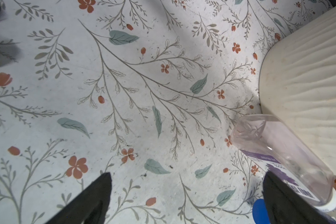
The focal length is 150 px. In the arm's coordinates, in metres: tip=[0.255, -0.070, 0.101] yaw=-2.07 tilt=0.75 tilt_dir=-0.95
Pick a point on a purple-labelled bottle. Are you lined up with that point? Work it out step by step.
Purple-labelled bottle: pixel (282, 153)
Spot straight below the gripper: (154, 156)
Gap right in the image ≈ 0.122 m
Gap up in the image ≈ 0.005 m
Image right, in the arm's axes = (cos(yaw), sin(yaw)) = (cos(-2.07), sin(-2.07)) = (-0.479, -0.878)
Image up, in the arm's axes = (-sin(yaw), cos(yaw)) = (0.878, -0.479)
Move = gap right · image right + gap up · image up = 0.122 · (-0.479, -0.878) + 0.005 · (0.878, -0.479) = (-0.054, -0.110) m
Goal = tip + move = (0.255, -0.070) + (-0.054, -0.110) = (0.201, -0.180) m
Distance to move = √((-0.054)² + (-0.110)²) = 0.123 m
Lined up (within 0.02 m)? 0.123 ≥ 0.02, so no
